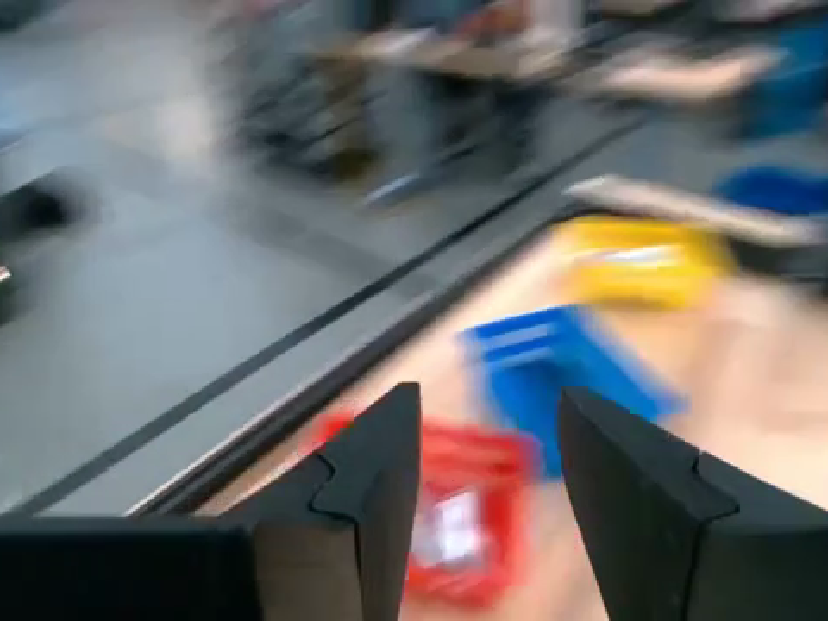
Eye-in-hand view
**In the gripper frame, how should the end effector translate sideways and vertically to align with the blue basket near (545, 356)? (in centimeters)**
8.9 cm to the right; 16.4 cm down

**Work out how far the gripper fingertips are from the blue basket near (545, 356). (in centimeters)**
43.8 cm

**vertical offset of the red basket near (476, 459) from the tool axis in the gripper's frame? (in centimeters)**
18.4 cm down

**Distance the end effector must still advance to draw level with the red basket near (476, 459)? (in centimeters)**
25.3 cm

